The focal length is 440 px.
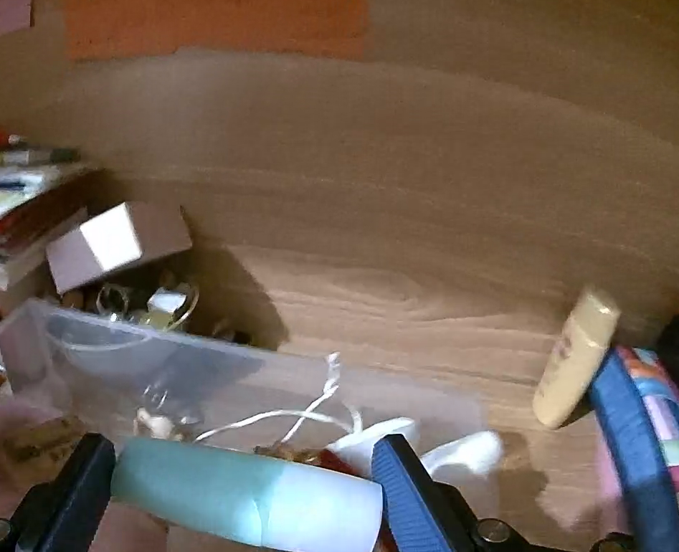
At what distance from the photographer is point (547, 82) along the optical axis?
0.781ft

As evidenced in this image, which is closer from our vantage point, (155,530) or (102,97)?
(155,530)

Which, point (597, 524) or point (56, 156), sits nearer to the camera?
point (597, 524)

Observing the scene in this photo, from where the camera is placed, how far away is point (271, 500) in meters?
0.095

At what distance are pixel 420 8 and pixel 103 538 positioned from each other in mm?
302

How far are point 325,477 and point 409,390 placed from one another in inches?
4.16

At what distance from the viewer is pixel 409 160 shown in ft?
0.890

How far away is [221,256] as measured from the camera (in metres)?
0.310

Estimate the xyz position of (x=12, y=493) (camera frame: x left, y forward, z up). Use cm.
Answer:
(11.1, 10.9, -7.5)

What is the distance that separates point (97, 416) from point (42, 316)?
0.246 ft

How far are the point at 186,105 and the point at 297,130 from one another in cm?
7.5

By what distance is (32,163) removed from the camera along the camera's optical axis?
232 millimetres

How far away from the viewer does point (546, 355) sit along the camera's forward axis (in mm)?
320

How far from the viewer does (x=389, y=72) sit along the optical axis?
248 millimetres

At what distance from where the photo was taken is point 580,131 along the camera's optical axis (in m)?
0.248

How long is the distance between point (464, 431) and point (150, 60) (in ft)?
0.944

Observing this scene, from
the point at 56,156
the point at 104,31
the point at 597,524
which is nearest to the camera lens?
the point at 597,524

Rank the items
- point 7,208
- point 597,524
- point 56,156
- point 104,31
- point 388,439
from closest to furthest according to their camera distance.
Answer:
1. point 388,439
2. point 7,208
3. point 597,524
4. point 104,31
5. point 56,156

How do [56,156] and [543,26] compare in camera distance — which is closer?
[543,26]

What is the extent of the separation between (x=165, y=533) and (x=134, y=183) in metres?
0.243

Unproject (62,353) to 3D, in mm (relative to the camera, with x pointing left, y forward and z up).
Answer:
(165, 226, -45)

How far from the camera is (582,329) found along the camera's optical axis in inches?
10.23

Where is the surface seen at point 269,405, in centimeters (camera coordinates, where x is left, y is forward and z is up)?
(3.5, 21.9, -6.6)
